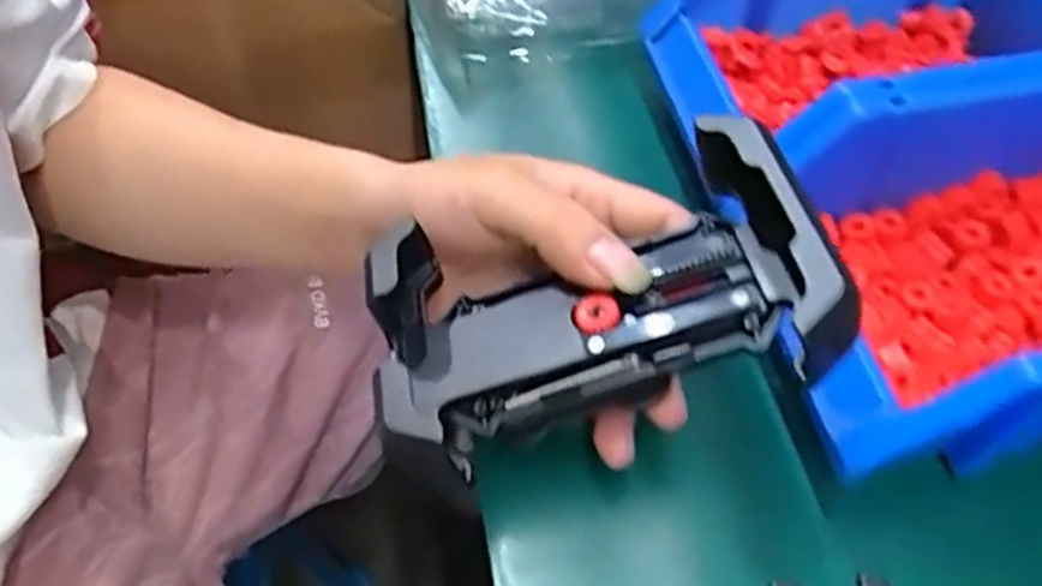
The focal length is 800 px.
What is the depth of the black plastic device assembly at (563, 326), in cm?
25.5
